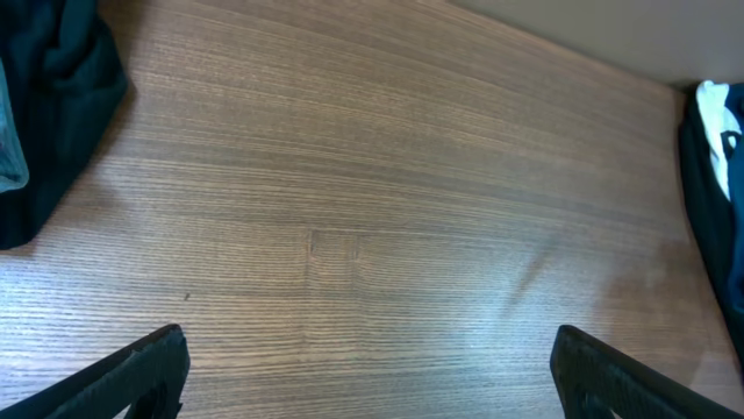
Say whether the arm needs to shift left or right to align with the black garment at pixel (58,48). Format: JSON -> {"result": "left"}
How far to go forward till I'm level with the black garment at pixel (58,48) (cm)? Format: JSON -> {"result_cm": 17.4}
